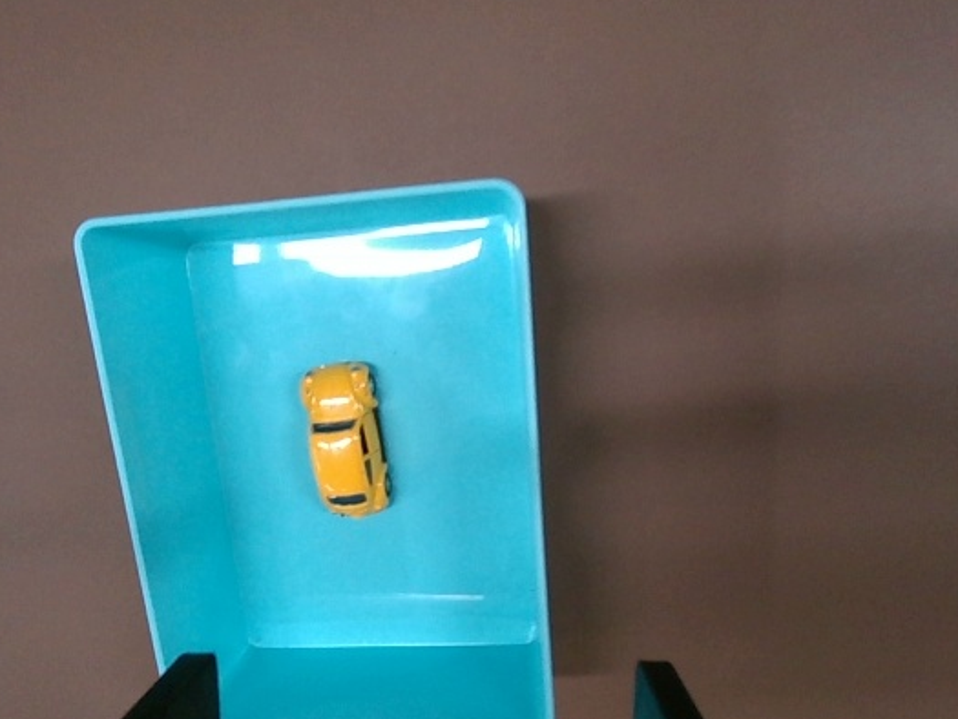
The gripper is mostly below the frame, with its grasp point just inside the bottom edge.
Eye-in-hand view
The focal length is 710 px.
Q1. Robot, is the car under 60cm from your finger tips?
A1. Yes

